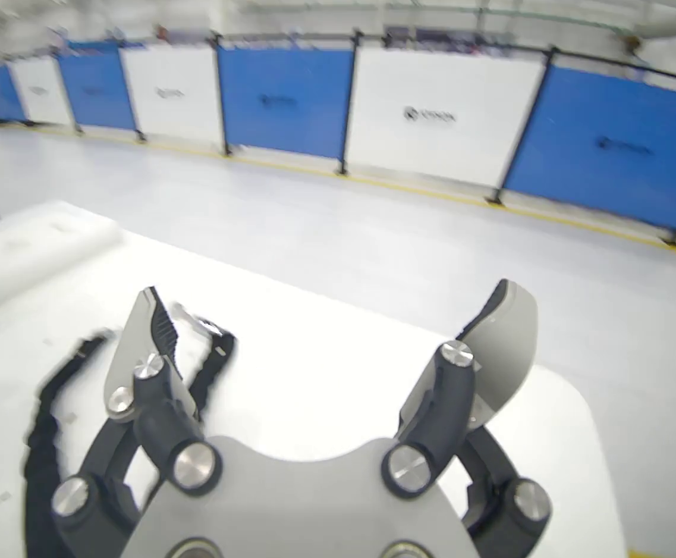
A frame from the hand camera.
Guess how far the spot at pixel (x=428, y=6) is from the lens. Measure in m. Tell me briefly. -> It's 2.76 metres away.
If you stretched a string from the spot at pixel (x=527, y=57) straight to the spot at pixel (x=37, y=107), how long would it be in m? Tell me briefly. -> They're about 5.73 metres apart.
closer to camera: the spot at pixel (x=527, y=57) or the spot at pixel (x=223, y=70)? Tell me briefly. -> Looks like the spot at pixel (x=527, y=57).
What distance is the spot at pixel (x=37, y=107) from the camera at in m? Tell me briefly. -> Depth: 3.23 metres.
Tell me if the spot at pixel (x=202, y=212) is farther away than the spot at pixel (x=132, y=113). -> No
Quick one: depth of the spot at pixel (x=377, y=217) in m? Tell me briefly. -> That's 2.14 metres.
Quick check: how far is the spot at pixel (x=428, y=6) from the spot at pixel (x=202, y=212) in m? Tell me briefly. -> 3.10 metres or so.
